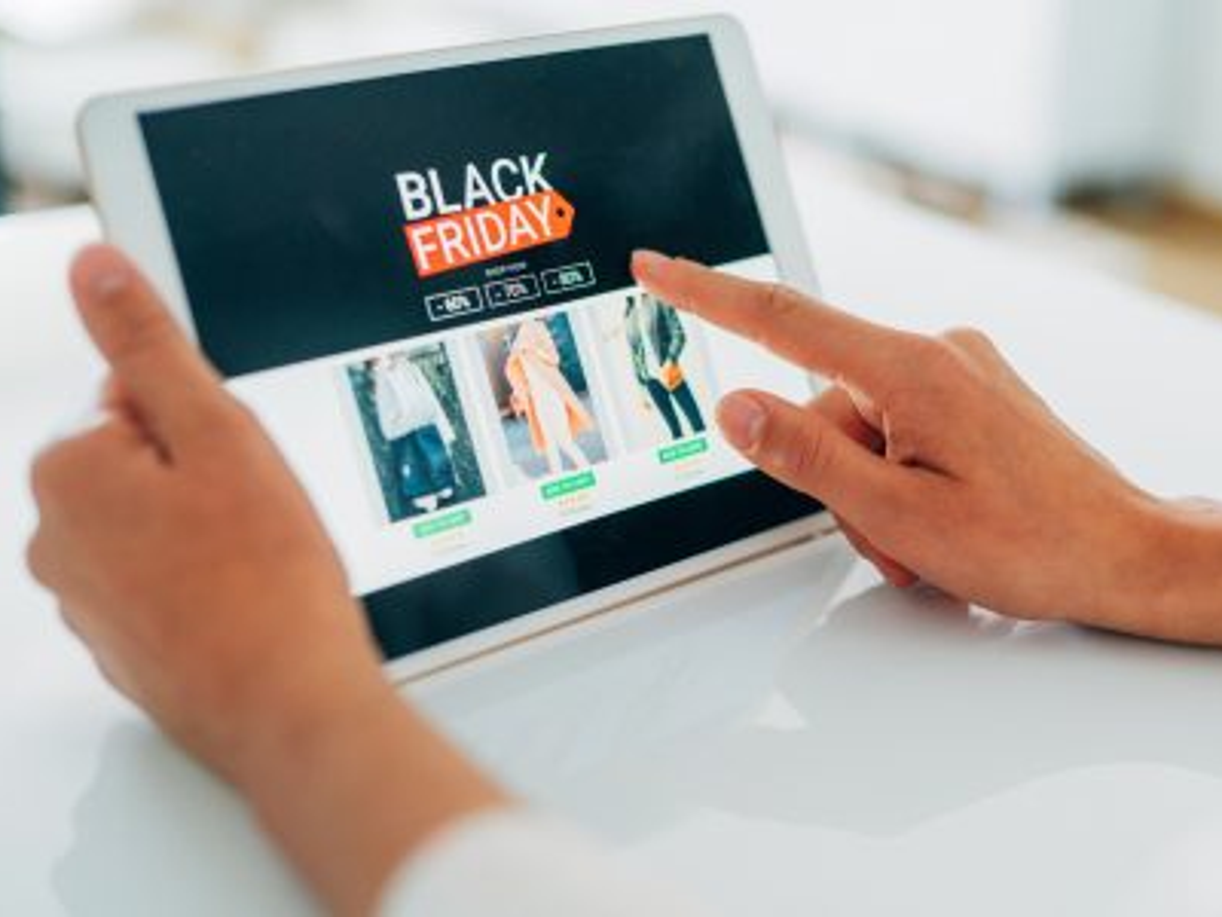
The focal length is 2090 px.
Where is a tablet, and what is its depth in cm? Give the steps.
Pixel: (478, 307)
Edges: (135, 93), (814, 533)
Span in pixels = √((814 - 135)² + (533 - 93)²) = 809 px
Actual span ≈ 23.5 cm
Distance from the camera = focal length × actual span / span in pixels = 2090 × 23.5 / 809 = 60.7 cm
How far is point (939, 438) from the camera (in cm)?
61.9
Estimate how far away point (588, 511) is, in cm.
62.0
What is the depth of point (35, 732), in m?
0.58
